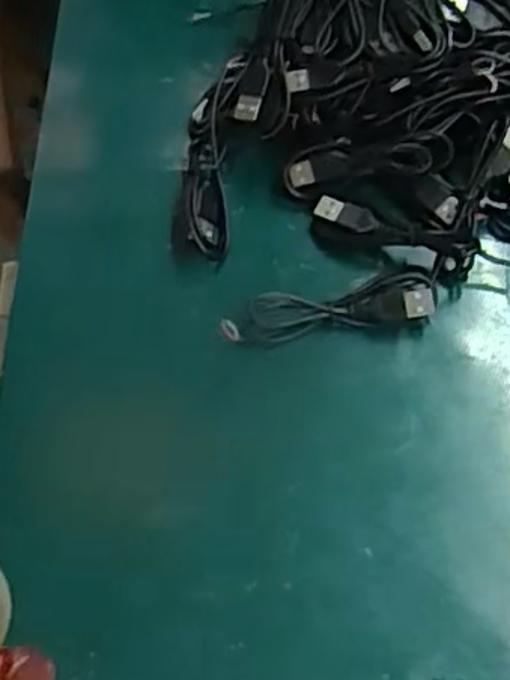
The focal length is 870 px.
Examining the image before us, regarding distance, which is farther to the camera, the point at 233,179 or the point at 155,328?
the point at 233,179

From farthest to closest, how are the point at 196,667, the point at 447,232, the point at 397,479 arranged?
the point at 447,232 > the point at 397,479 > the point at 196,667

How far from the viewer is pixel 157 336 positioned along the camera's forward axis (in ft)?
1.297

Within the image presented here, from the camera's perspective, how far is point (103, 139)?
1.542ft

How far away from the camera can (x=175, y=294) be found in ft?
1.335

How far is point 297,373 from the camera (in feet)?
1.275

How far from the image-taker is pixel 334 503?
359mm

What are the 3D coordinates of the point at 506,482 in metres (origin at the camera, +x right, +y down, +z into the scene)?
(0.107, 0.060, 0.362)

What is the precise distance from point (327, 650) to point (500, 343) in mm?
159

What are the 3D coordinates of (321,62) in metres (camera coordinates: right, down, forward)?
(0.033, -0.138, 0.426)

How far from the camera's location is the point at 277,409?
379 mm

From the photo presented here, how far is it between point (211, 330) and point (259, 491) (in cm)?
7.8

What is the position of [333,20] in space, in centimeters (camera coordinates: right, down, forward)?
(4.0, -16.1, 43.0)

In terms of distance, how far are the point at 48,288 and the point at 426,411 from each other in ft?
0.608

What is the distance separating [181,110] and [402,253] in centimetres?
14.7

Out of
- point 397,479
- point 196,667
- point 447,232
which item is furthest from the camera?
point 447,232

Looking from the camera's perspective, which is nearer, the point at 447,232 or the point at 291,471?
the point at 291,471

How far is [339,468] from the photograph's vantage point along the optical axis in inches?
14.42

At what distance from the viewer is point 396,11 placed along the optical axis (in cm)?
42.5

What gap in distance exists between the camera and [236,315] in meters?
0.399

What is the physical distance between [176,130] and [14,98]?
70.3cm

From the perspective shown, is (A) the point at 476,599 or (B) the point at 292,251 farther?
(B) the point at 292,251

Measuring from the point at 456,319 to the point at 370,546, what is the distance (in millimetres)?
118
